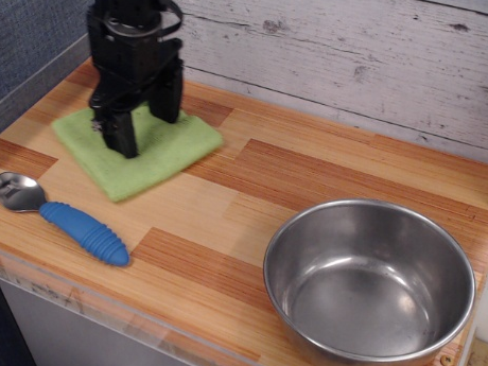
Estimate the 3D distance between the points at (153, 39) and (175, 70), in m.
0.049
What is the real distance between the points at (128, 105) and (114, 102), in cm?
1.7
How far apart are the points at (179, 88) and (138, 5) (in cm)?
10.4
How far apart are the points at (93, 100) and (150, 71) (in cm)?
5.1
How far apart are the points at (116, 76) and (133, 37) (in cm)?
4.5
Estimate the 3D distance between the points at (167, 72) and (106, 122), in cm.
7.5
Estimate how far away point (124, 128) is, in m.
0.487
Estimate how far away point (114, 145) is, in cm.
51.6
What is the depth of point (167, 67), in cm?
52.0
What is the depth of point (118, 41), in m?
0.464
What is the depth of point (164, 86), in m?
0.529
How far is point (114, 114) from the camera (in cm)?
47.7
